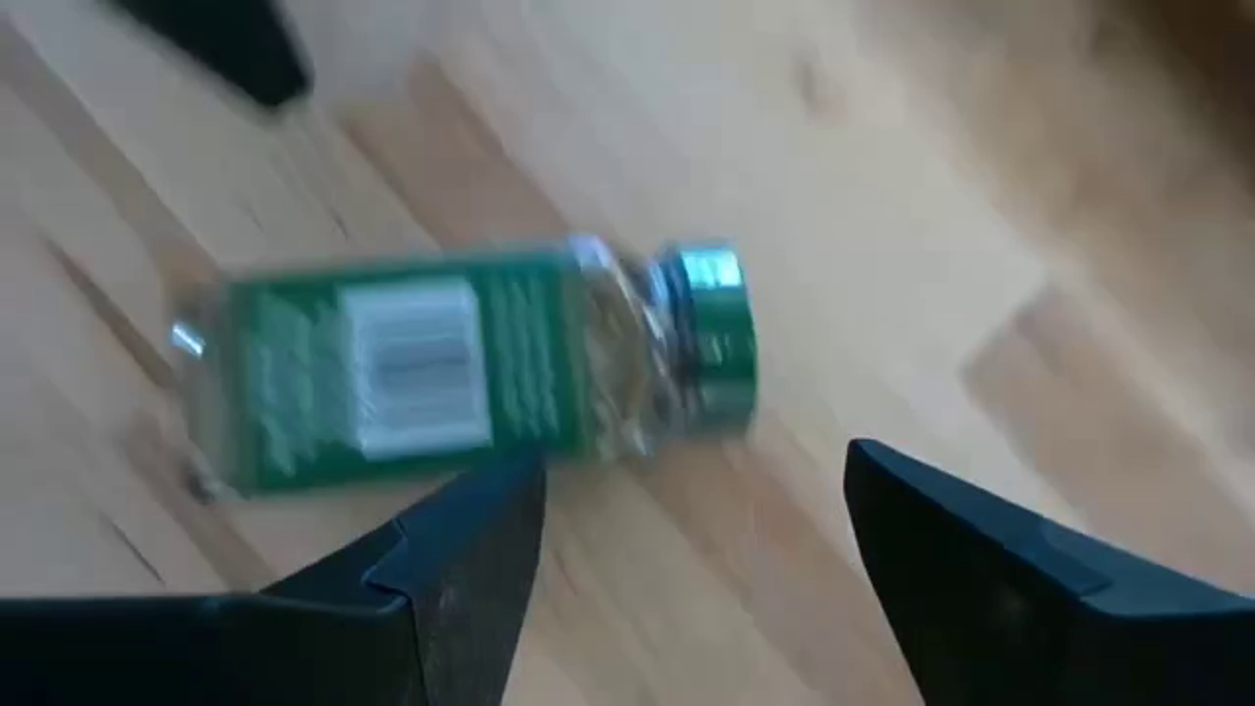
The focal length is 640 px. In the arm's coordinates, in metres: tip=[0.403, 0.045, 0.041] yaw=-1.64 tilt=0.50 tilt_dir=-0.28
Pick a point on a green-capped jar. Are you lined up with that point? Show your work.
Green-capped jar: at (461, 373)
Spot straight below the gripper: (656, 453)
Gap right in the image ~ -0.042 m
Gap up in the image ~ 0.015 m
Image right, in the arm's axes = (cos(yaw), sin(yaw)) = (cos(-1.64), sin(-1.64)) = (-0.069, -0.998)
Image up, in the arm's axes = (-sin(yaw), cos(yaw)) = (0.998, -0.069)
Move = gap right * image right + gap up * image up = -0.042 * (-0.069, -0.998) + 0.015 * (0.998, -0.069) = (0.018, 0.041) m
Goal = tip + move = (0.403, 0.045) + (0.018, 0.041) = (0.421, 0.086) m
Distance to move = sqrt(0.018**2 + 0.041**2) = 0.045 m
Lined up (within 0.02 m)? 0.045 >= 0.02, so no
